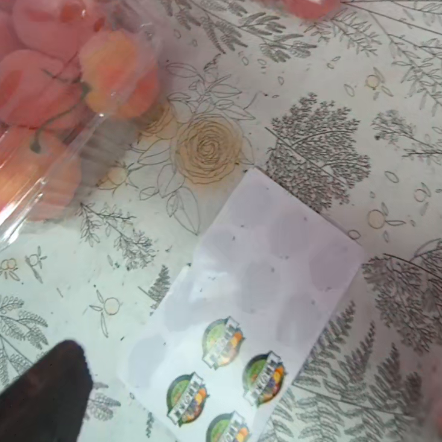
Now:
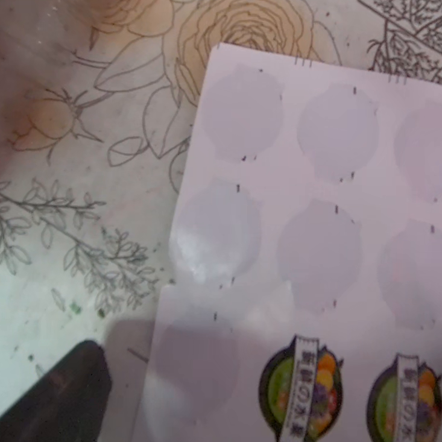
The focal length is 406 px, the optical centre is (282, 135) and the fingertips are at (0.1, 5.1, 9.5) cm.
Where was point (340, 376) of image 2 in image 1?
[240, 344]
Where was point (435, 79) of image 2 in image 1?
[298, 170]
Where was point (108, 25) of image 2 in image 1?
[147, 132]
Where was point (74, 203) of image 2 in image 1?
[122, 216]
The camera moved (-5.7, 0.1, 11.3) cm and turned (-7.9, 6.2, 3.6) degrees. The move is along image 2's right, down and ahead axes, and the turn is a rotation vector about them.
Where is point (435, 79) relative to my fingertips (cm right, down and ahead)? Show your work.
Match in image 1: (298, 170)
Lens distortion: small
Corrected for the turn = (298, 170) rotated by (7.9, -6.2, -3.6) degrees = (254, 114)
Disparity in x = 254 - 435 = -181 px
Pixels from centre = 254 - 282 = -28 px
Depth = (focal length * move right - pixels from centre * move ahead) / disparity = (406 * (-5.7) - (-28) * 11.3) / (-181) = (-2314.2 - (-316.4)) / (-181) = -1997.8 / (-181) = 11.0 cm
Right of the camera = (x - centre x) * depth / focal length = (435 - 282) * 11.0 / 406 = 4.1 cm
Down from the camera = (y - centre y) * depth / focal length = (79 - 135) * 11.0 / 406 = -1.5 cm
From the fingertips = (right, down, depth) - fingertips = (4.1, -1.5, 11.0) - (0.1, 5.1, 9.5) = (4.0, -6.6, 1.5) cm
Is that point where the fingertips would close? no
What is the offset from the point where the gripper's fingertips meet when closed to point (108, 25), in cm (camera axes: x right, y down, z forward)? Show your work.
Match in image 1: (147, 132)
Lens distortion: small, but non-square pixels can throw off triangulation
Depth ~ 11.3 cm
Right of the camera ~ -4.8 cm
Down from the camera ~ -2.8 cm
From the fingertips = (right, down, depth) - fingertips = (-4.8, -2.8, 11.3) - (0.1, 5.1, 9.5) = (-4.9, -7.9, 1.8) cm
Is that point where the fingertips would close? no
